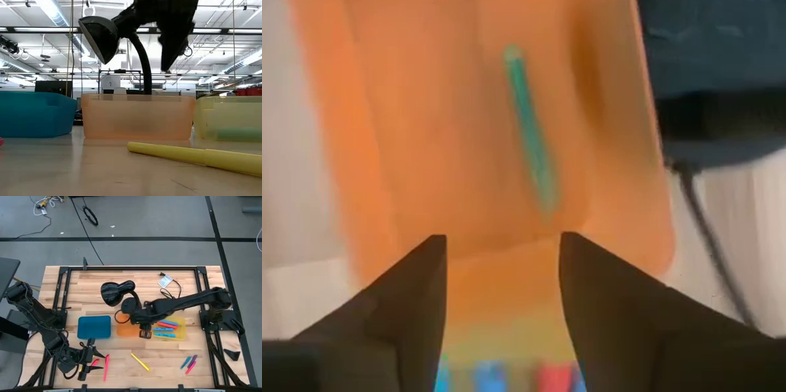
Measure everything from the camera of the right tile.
Q: How far in the gripper's pointing direction does the translucent orange plastic tray at pixel (x=441, y=136) lie beyond the fingertips in inches?
A: 5.0 in
Q: need to line the fingers up with the green marker at pixel (x=531, y=147), which way, left or right?
A: right
Q: How far ahead, along the approach direction, is the green marker at pixel (x=531, y=147) from the gripper fingers in inches?
A: 4.8 in
Q: Which direction, left or right, aligns the end effector with the translucent orange plastic tray at pixel (x=441, y=136)?
A: left
